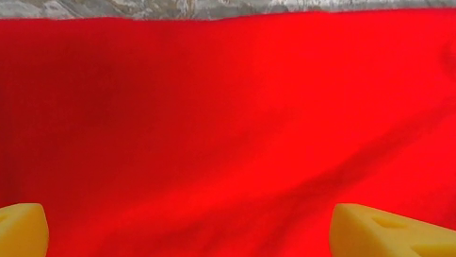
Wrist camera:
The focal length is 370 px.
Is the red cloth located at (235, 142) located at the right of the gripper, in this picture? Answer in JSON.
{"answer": true}

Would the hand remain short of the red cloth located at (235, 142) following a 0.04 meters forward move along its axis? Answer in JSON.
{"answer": true}

